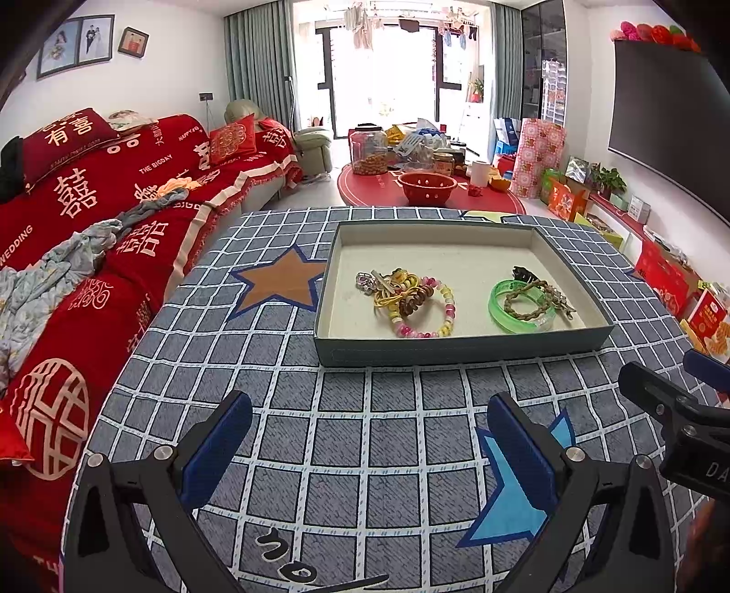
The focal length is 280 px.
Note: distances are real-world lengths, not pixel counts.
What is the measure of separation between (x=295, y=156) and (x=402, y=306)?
2.234m

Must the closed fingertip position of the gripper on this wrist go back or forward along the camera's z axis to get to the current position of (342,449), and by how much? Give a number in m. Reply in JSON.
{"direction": "forward", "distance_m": 0.047}

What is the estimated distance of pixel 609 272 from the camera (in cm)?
33.0

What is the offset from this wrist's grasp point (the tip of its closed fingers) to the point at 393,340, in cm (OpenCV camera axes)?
(1.8, -1.5, 7.4)

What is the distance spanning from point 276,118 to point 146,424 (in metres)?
3.412

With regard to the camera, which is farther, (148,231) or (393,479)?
(148,231)

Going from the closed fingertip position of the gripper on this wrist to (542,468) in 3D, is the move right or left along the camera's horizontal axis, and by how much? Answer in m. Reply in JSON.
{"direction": "right", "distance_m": 0.050}

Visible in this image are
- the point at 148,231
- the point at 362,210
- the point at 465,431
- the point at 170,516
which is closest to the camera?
the point at 170,516

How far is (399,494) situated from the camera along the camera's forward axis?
151 mm

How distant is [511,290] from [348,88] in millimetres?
4802

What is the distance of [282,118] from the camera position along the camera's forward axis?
2545mm

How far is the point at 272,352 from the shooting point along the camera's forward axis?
0.244 m

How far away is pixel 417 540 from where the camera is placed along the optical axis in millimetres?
127

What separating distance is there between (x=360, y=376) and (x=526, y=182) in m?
2.622

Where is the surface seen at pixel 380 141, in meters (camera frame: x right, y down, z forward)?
(0.059, -0.849, 1.212)

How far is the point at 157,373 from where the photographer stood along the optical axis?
22.4 cm

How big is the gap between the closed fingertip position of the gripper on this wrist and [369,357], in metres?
0.088

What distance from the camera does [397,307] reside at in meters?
0.257

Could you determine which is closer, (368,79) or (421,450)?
(421,450)

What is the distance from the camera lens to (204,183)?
1218 mm

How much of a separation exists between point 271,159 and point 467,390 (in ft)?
6.506

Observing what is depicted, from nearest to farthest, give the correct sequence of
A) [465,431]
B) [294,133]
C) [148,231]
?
[465,431] → [148,231] → [294,133]

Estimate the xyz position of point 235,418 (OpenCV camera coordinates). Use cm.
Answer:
(-4.8, 3.8, 8.8)

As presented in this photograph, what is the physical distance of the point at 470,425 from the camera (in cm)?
18.5

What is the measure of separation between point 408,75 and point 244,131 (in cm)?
330.7

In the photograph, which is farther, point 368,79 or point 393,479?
point 368,79

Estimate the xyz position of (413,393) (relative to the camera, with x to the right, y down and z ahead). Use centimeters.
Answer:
(3.4, 6.2, 20.7)
